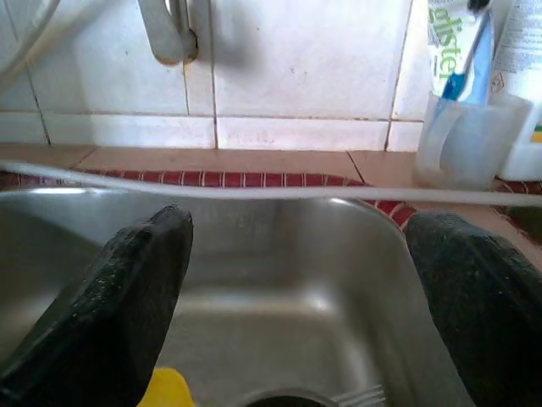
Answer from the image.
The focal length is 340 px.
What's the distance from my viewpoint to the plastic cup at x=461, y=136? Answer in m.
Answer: About 0.262 meters.
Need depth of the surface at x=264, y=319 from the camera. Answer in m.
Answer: About 0.347 meters.
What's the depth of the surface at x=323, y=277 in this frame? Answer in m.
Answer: About 0.329 meters.
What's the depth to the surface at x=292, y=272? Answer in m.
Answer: About 0.340 meters.
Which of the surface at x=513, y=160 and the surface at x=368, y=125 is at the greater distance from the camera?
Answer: The surface at x=368, y=125.
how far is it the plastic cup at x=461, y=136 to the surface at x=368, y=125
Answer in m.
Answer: About 0.115 meters.
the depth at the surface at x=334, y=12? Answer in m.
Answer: About 0.317 meters.
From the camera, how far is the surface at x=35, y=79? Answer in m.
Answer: About 0.341 meters.
